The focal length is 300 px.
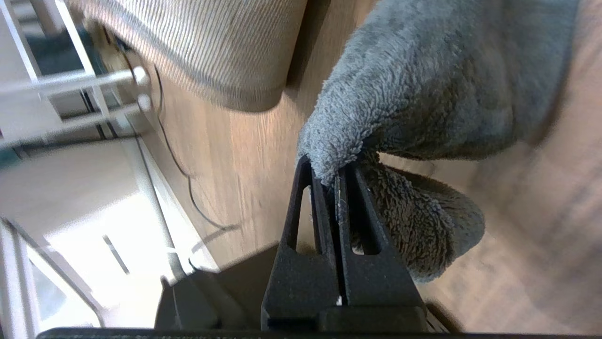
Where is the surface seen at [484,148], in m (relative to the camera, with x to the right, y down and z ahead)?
(0.101, -0.014, 0.165)

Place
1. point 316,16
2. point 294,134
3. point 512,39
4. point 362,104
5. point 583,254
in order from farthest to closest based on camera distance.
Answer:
point 294,134 → point 316,16 → point 583,254 → point 512,39 → point 362,104

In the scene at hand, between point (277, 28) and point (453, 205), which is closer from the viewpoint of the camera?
point (453, 205)

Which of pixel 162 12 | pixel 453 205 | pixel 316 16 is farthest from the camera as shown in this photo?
pixel 316 16

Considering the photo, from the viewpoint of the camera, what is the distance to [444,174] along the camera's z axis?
24.8cm

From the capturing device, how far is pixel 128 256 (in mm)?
2011

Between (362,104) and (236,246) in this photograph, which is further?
(236,246)

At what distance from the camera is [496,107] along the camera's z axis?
151 mm

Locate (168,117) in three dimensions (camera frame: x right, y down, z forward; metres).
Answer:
(-0.445, -0.185, 1.004)

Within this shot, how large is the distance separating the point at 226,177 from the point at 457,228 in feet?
2.139

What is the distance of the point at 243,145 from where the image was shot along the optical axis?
0.569 m

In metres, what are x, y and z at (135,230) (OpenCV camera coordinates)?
(-1.108, 0.375, 2.003)

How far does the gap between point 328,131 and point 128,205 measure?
2.201 meters

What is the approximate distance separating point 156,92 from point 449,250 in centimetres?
108.7

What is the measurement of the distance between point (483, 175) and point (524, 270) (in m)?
0.075

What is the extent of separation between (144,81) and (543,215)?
1.214m

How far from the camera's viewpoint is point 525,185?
0.650 feet

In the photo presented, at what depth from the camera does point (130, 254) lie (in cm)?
201.7

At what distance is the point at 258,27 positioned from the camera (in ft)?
0.809

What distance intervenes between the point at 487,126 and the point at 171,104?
0.905 m

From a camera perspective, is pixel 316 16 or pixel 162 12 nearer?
pixel 162 12

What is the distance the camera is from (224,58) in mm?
261

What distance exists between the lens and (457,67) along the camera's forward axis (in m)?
0.127
